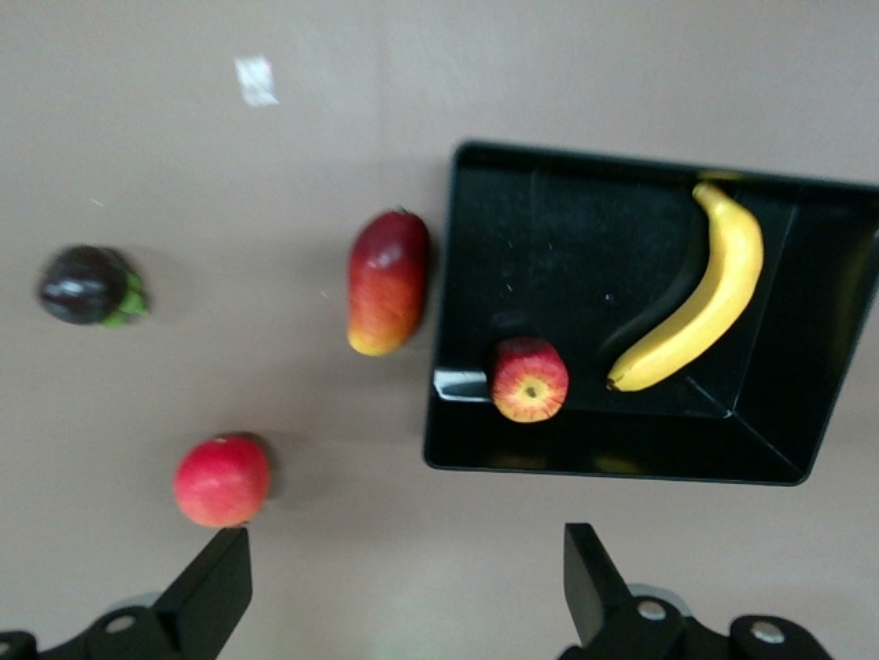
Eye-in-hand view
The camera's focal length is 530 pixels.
I want to know the distance between the gripper fingertips and the banana. (Unit: cm) Digits only.
Answer: 38.0
fingertips to the red apple at pixel x=529, y=374 under 20 centimetres? (yes/no)
Answer: No.
